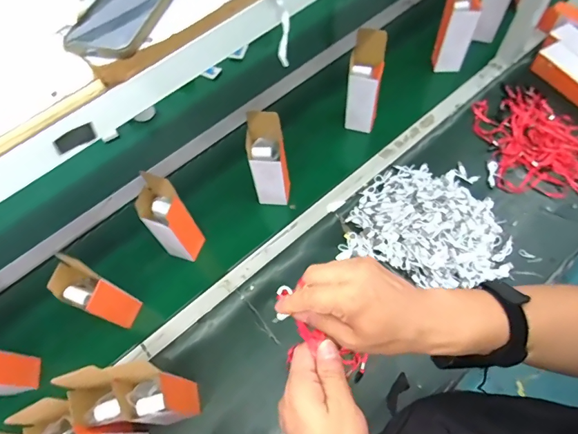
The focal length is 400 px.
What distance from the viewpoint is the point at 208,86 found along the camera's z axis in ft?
3.707

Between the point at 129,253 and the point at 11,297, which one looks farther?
the point at 129,253

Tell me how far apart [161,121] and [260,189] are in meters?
0.442

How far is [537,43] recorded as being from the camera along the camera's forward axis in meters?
1.015

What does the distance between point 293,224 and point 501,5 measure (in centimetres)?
75.7

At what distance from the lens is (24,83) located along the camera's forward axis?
36.0cm

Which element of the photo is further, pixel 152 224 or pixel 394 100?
pixel 394 100

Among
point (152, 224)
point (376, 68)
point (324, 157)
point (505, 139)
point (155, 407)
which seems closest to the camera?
point (155, 407)

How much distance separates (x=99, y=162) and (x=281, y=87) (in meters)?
0.528

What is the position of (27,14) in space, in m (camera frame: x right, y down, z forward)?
(-0.256, -0.198, 0.386)

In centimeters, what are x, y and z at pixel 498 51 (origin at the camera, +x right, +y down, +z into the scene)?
(57.0, -45.1, 108.7)

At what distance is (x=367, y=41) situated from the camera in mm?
805

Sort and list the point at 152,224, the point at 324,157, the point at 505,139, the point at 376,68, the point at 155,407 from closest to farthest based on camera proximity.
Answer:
the point at 155,407, the point at 152,224, the point at 376,68, the point at 505,139, the point at 324,157

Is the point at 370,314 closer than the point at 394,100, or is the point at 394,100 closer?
the point at 370,314

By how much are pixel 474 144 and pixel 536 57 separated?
28.4 cm

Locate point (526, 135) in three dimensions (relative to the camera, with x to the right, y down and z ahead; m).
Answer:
(0.537, -0.183, 0.903)

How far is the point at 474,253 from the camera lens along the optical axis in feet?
2.520

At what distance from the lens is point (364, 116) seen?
0.937 meters

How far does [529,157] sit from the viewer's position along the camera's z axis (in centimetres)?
87.6

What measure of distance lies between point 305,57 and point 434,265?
1.079 meters

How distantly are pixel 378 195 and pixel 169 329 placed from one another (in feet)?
1.718

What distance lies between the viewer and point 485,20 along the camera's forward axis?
1033 millimetres

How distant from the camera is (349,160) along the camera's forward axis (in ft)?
3.652
